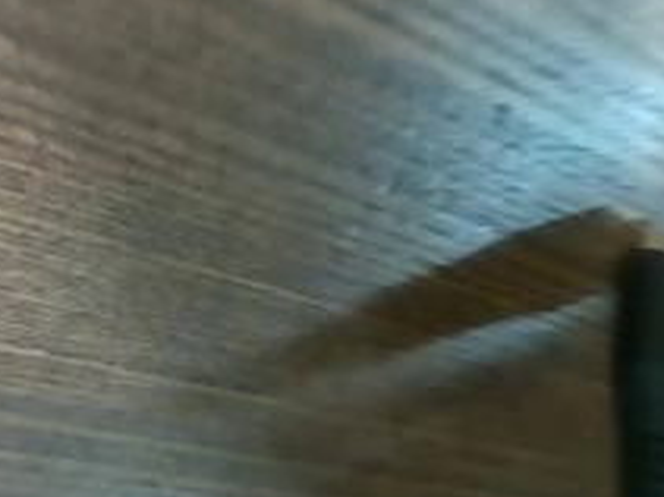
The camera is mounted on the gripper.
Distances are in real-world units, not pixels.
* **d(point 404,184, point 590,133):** 28mm.
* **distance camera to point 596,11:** 128mm.
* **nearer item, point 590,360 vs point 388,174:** Point 388,174.
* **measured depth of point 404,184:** 129mm.
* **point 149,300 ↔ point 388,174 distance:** 32mm.
